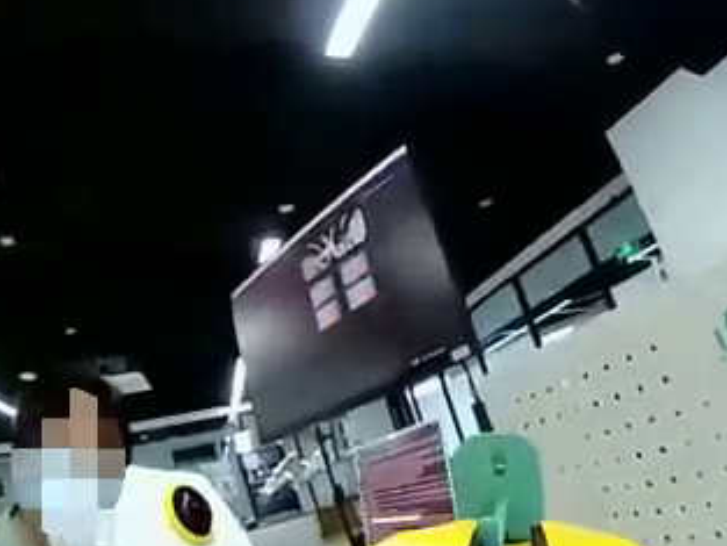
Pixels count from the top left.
[request] I'm wondering how far the surface at column 321, row 477 is from the dark wall screen at column 344, row 303. Roughly is fine. Use a full sentence.
[reply] As the crow flies, the dark wall screen at column 344, row 303 to the surface at column 321, row 477 is 402 cm.
[request] I'm wondering how far the surface at column 567, row 300 is from the surface at column 572, row 210. Roughly is fine. Use a full sentence.
[reply] As the crow flies, the surface at column 572, row 210 to the surface at column 567, row 300 is 86 cm.
[request] I'm wondering how far the surface at column 282, row 335 is from the surface at column 219, row 212. Roughly is fine. Use a full sentence.
[reply] As the crow flies, the surface at column 219, row 212 to the surface at column 282, row 335 is 236 cm.
[request] I'm wondering how far the surface at column 240, row 437 is from the surface at column 210, row 437. Roughly is fine. Use a full sentence.
[reply] As the crow flies, the surface at column 210, row 437 to the surface at column 240, row 437 is 45 cm.
[request] Would the surface at column 567, row 300 be more than 700 cm from the camera in this shot?
[reply] No
